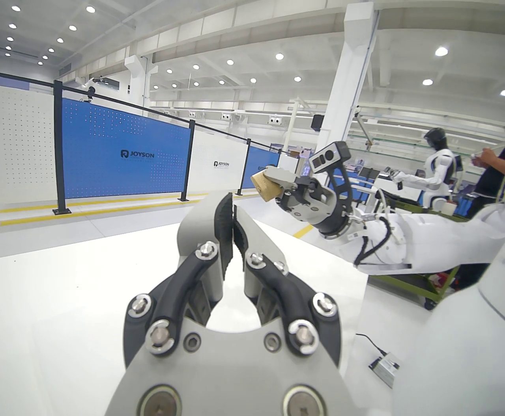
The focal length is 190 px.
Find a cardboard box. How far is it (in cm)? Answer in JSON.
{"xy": [266, 186], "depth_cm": 28.1}
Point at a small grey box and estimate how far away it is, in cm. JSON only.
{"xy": [384, 369], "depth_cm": 85.3}
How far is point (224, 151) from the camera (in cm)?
329.1
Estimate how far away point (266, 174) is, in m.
0.28
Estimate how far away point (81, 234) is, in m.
1.47
